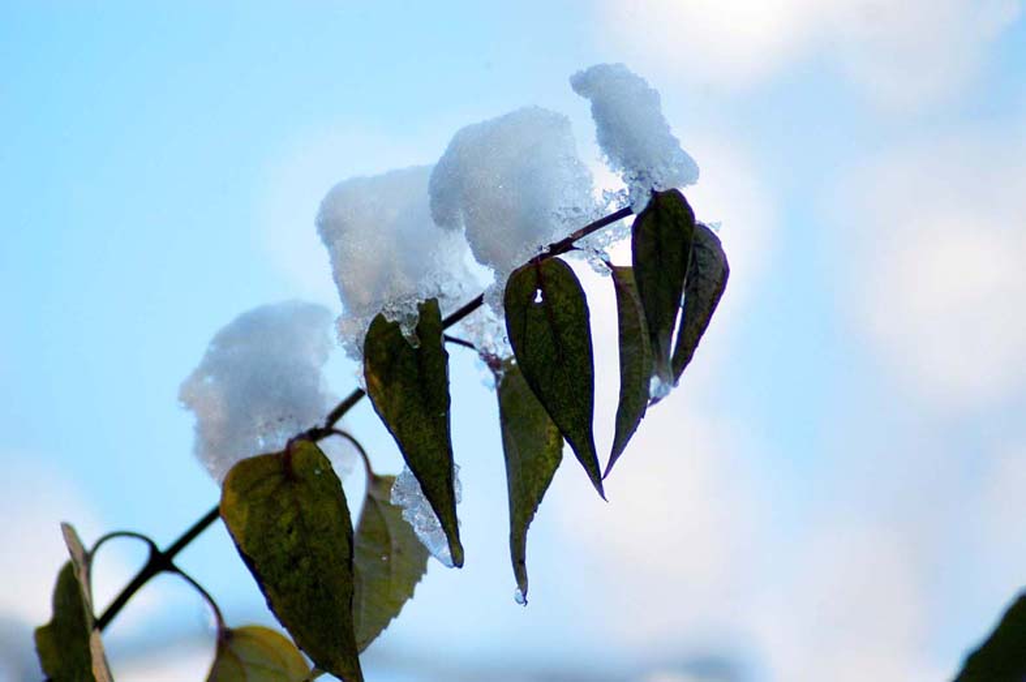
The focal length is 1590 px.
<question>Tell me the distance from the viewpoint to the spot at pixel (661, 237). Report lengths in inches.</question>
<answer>About 11.1 inches.</answer>
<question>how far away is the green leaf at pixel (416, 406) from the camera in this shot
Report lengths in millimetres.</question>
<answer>Around 292 millimetres.</answer>
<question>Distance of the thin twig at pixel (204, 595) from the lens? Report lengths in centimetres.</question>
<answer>The thin twig at pixel (204, 595) sits about 34.8 centimetres away.</answer>
